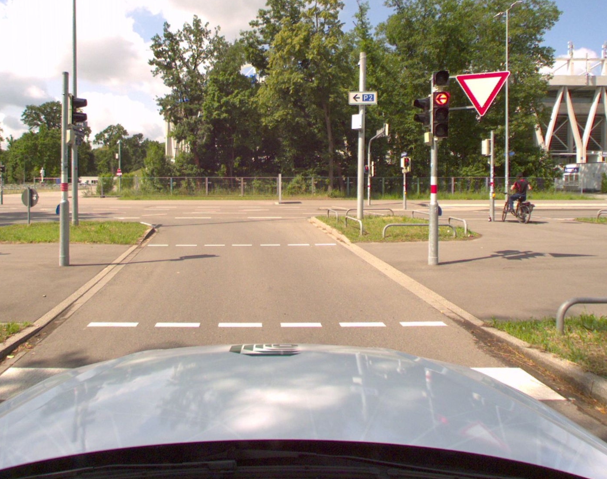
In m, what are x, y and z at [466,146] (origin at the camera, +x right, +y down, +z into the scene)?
(17.57, -10.25, 47.35)

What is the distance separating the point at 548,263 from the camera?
8189 millimetres

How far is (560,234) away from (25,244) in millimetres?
13937

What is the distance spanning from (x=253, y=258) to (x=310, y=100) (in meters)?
32.4

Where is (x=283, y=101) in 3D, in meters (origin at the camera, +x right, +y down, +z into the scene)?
(-1.86, -12.29, 36.57)

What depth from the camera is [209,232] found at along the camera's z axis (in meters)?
12.6

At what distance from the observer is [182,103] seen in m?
41.7

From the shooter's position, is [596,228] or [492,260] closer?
[492,260]

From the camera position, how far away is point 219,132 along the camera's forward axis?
4467 cm

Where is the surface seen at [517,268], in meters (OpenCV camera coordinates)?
(3.64, 0.44, 7.85)

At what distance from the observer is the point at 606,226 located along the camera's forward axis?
15434 millimetres

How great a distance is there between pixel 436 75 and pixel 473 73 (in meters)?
0.62

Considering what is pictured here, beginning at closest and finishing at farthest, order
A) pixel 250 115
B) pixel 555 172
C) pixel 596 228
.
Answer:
1. pixel 596 228
2. pixel 250 115
3. pixel 555 172

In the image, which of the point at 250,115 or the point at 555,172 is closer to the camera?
the point at 250,115

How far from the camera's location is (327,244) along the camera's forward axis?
10443mm

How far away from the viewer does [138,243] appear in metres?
10.2

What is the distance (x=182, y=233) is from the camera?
1226 cm

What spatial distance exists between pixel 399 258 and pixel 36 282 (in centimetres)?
642

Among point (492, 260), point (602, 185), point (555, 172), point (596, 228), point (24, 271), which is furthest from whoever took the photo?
point (602, 185)

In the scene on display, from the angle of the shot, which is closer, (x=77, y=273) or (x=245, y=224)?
(x=77, y=273)

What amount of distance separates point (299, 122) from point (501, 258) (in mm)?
34844

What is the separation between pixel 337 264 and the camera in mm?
8024

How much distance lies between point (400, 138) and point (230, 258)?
4621 centimetres
